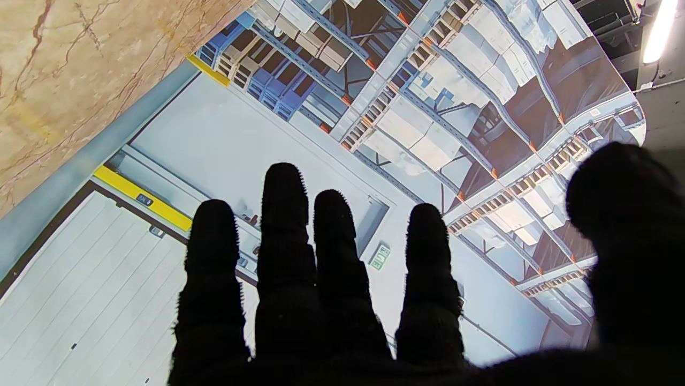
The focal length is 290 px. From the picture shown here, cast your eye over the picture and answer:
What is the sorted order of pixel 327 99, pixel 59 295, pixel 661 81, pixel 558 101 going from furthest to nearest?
pixel 661 81 → pixel 558 101 → pixel 327 99 → pixel 59 295

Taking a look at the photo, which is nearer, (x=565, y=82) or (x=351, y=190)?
(x=351, y=190)

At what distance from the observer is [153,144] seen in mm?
424

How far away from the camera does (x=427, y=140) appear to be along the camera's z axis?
587mm

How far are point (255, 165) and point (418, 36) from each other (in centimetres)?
43.9

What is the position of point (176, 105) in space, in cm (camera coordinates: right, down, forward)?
(-25.0, -13.0, 43.8)

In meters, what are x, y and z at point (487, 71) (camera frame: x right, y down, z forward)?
(0.334, -0.279, 0.672)

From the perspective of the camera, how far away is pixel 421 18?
62.4cm

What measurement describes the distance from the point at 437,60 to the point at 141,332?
71.1 centimetres

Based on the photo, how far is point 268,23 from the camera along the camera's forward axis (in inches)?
19.76

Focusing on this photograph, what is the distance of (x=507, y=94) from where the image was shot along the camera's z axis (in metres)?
0.69

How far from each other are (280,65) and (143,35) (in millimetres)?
225

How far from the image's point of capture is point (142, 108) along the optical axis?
0.42 meters

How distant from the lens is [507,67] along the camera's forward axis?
2.291 ft

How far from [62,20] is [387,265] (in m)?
0.50

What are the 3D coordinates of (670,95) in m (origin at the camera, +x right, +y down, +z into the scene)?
(3.008, -0.889, 2.604)

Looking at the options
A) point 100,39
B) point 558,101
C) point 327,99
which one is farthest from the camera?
point 558,101

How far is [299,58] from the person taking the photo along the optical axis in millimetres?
513

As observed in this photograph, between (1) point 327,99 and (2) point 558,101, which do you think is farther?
(2) point 558,101

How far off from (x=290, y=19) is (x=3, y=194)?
0.47 meters

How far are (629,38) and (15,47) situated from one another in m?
4.01

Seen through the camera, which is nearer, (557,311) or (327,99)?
(327,99)

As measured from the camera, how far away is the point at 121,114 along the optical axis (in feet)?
1.32
